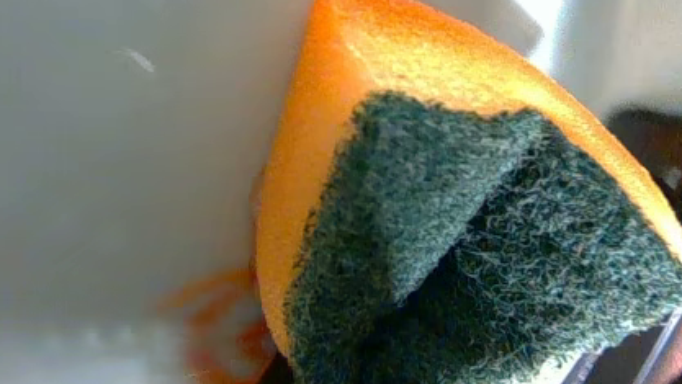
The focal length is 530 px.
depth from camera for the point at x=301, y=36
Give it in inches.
2.7 inches
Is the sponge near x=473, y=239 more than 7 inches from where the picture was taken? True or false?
False
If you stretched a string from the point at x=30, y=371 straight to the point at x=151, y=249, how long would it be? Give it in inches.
0.8 inches
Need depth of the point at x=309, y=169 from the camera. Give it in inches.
2.5 inches
